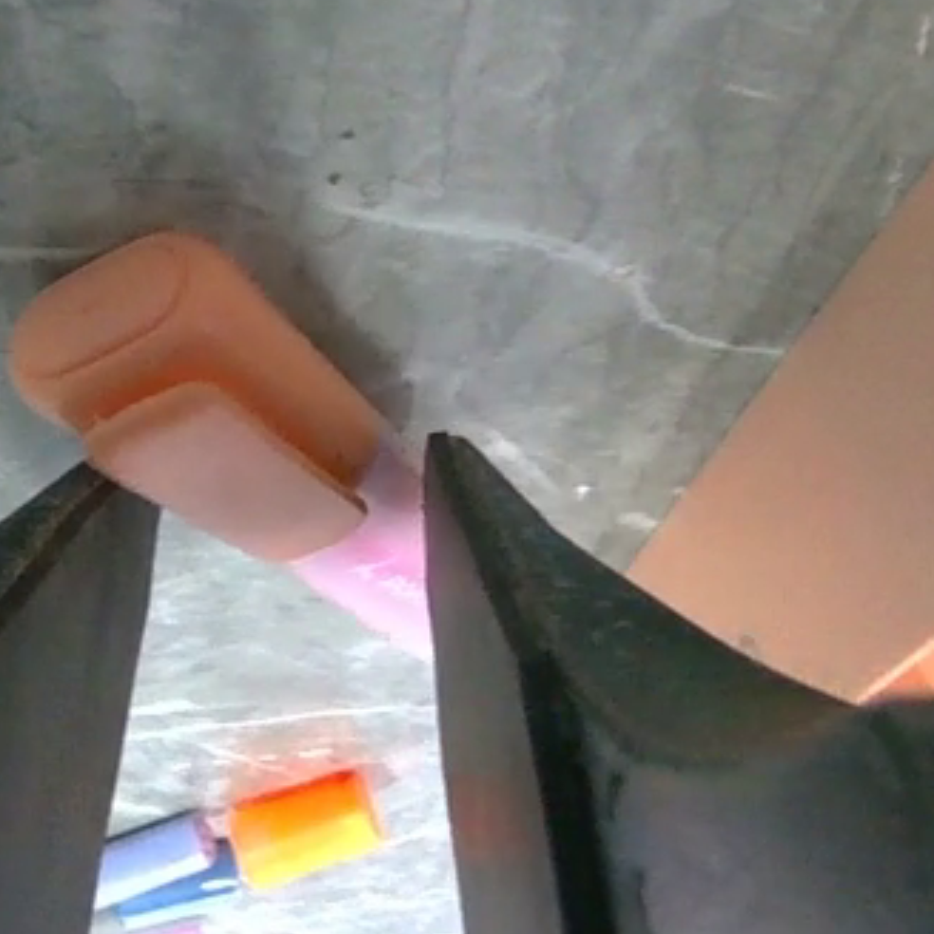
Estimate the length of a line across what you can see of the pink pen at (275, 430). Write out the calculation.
Actual size ≈ 2.2 cm
Opposite edges: (188, 522), (335, 368)
Apparent size = √((335 - 188)² + (522 - 368)²) = 213 px
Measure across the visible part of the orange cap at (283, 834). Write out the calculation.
Actual size ≈ 3.3 cm
Opposite edges: (233, 851), (371, 805)
Apparent size = √((371 - 233)² + (851 - 805)²) = 145 px
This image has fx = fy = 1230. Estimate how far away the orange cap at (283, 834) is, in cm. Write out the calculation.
Distance = focal length × actual size / apparent size = 1230 × 3.3 / 145 = 28.0 cm
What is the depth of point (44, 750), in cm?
9.5
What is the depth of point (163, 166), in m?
0.112
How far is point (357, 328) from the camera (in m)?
0.140
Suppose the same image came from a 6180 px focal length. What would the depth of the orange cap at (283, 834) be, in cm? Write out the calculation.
Distance = focal length × actual size / apparent size = 6180 × 3.3 / 145 = 140.6 cm
